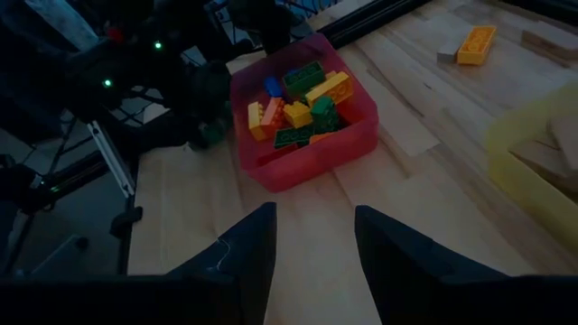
If the wooden block at column 563, row 123 were spun around to face directly toward the green brick at column 305, row 78, which side of the picture would it be facing, left or right? left
Which half of the photo would you search to find the part of the yellow tray at column 522, row 123, right or left? right
Claim one: the green brick at column 305, row 78 sits left of the wooden block at column 563, row 123. Claim two: the green brick at column 305, row 78 sits right of the wooden block at column 563, row 123. Which claim is false, the first claim or the second claim? the second claim
If an editor dragged the two together until they overlapped, respecting occlusion by depth, which of the green brick at column 305, row 78 or the wooden block at column 563, row 123 would stay fully visible? the wooden block
